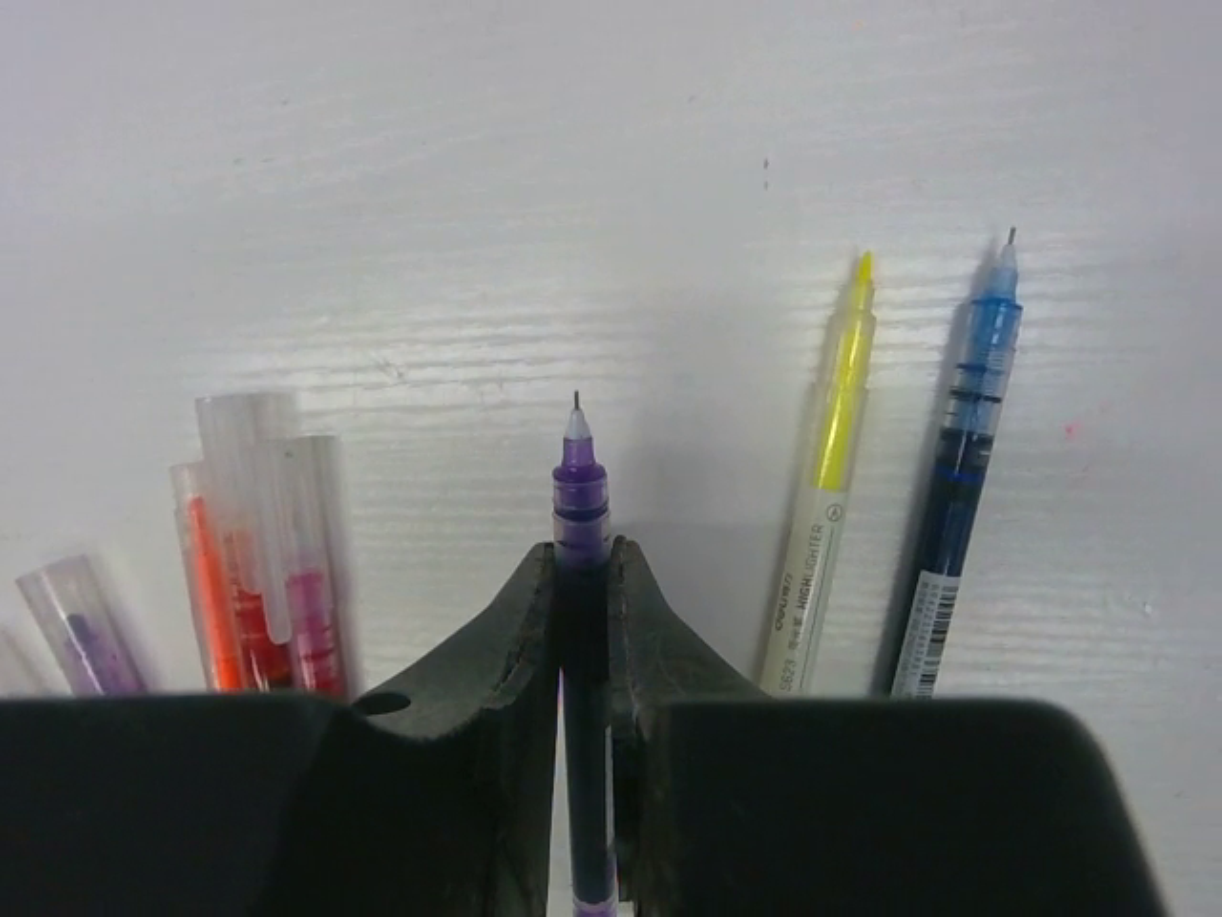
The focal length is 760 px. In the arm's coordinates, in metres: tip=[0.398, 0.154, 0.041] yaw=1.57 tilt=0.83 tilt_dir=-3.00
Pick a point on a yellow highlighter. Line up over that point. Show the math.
Yellow highlighter: pixel (799, 606)
Going straight down, the gripper lands at: (588, 560)
Offset right in the image ≈ 0.041 m
Offset up in the image ≈ -0.011 m
Image right, in the arm's axes = (cos(yaw), sin(yaw)) = (cos(1.57), sin(1.57)) = (0.001, 1.000)
Image up, in the arm's axes = (-sin(yaw), cos(yaw)) = (-1.000, 0.001)
Move = offset right · image right + offset up · image up = 0.041 · (0.001, 1.000) + (-0.011) · (-1.000, 0.001) = (0.011, 0.041) m
Goal = tip + move = (0.398, 0.154) + (0.011, 0.041) = (0.409, 0.195) m
Distance to move = √(0.011² + 0.041²) = 0.042 m
Already lined up (within 0.02 m)? 0.042 ≥ 0.02, so no
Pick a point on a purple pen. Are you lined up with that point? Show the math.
Purple pen: pixel (65, 600)
Going straight down, the gripper lands at: (588, 560)
Offset right in the image ≈ -0.132 m
Offset up in the image ≈ -0.014 m
Image right, in the arm's axes = (cos(yaw), sin(yaw)) = (cos(1.57), sin(1.57)) = (0.001, 1.000)
Image up, in the arm's axes = (-sin(yaw), cos(yaw)) = (-1.000, 0.001)
Move = offset right · image right + offset up · image up = -0.132 · (0.001, 1.000) + (-0.014) · (-1.000, 0.001) = (0.014, -0.132) m
Goal = tip + move = (0.398, 0.154) + (0.014, -0.132) = (0.412, 0.022) m
Distance to move = √(0.014² + (-0.132)²) = 0.133 m
Lined up (within 0.02 m)? 0.133 ≥ 0.02, so no
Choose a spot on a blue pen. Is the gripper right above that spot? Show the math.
Blue pen: pixel (982, 373)
Going straight down, the gripper lands at: (588, 560)
Offset right in the image ≈ 0.075 m
Offset up in the image ≈ 0.035 m
Image right, in the arm's axes = (cos(yaw), sin(yaw)) = (cos(1.57), sin(1.57)) = (0.001, 1.000)
Image up, in the arm's axes = (-sin(yaw), cos(yaw)) = (-1.000, 0.001)
Move = offset right · image right + offset up · image up = 0.075 · (0.001, 1.000) + 0.035 · (-1.000, 0.001) = (-0.035, 0.075) m
Goal = tip + move = (0.398, 0.154) + (-0.035, 0.075) = (0.363, 0.229) m
Distance to move = √((-0.035)² + 0.075²) = 0.083 m
Lined up (within 0.02 m)? 0.083 ≥ 0.02, so no
